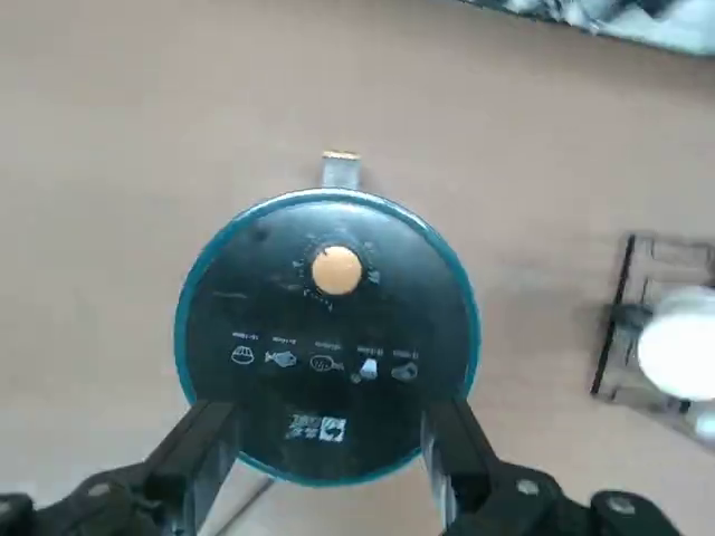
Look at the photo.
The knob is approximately 3.0 cm in width.
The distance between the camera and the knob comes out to 26.9 cm.
